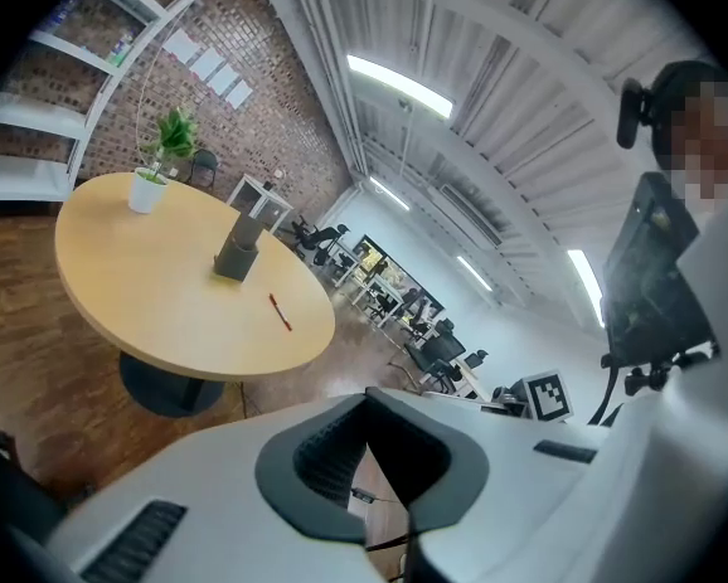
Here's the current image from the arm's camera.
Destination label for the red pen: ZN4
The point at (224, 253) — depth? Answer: approx. 42 cm
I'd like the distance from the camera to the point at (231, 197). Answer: approx. 223 cm
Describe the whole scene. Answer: A round wooden table holds a potted plant, a dark grey block-like object and a red pen or marker. Behind it is an office-like room with a brick wall, white shelves, desks, chairs and bright ceiling lights. A white gripper with dark jaws fills the bottom of the view, and a person with a blurred face is at the right edge.
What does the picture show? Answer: A wide-angle view over a robot-style gripper towards a round wooden table with a plant, a dark object and a red pen or marker in an office-like room.
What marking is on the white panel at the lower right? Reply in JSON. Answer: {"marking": "black and white square marker pattern"}
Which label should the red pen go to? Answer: The red pen should go to ZN4.
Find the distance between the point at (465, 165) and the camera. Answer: approx. 195 cm
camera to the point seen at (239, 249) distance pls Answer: approx. 43 cm
